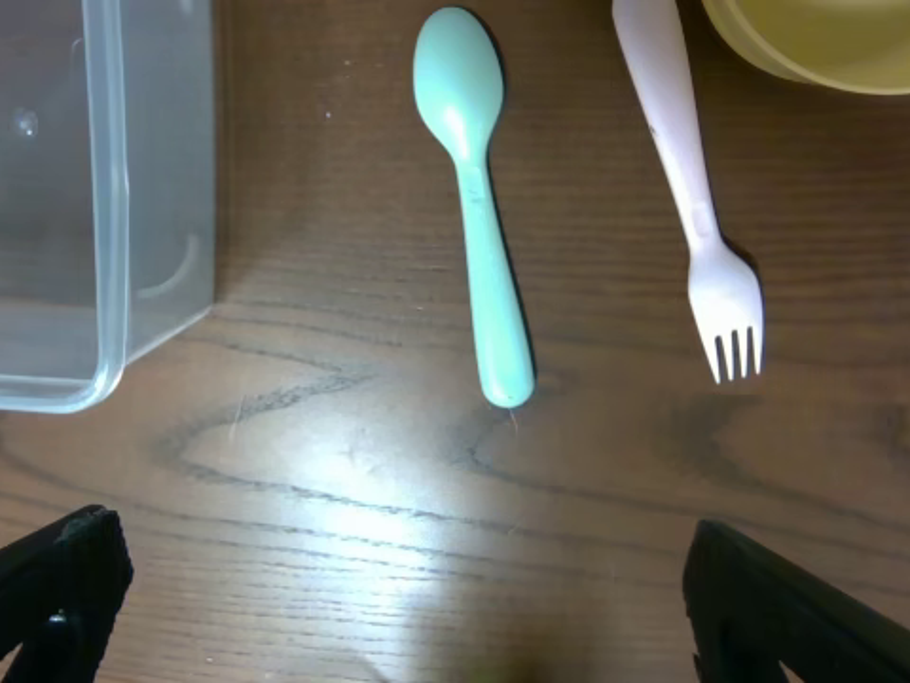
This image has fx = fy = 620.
Annotating this image, I draw a line starting at the gripper and ending at the pale fork at [725, 285]. Does it head left or right? Answer: Right.
Ranked by vertical place in the image, with rank 1 nearest the top edge, which of the pale fork at [725, 285] or the spoon at [459, 73] has the higher-numbered rank? Answer: The pale fork.
When adding a border on one side to centre the pale fork at [725, 285], which side is left without a border, left or right? Answer: Left.
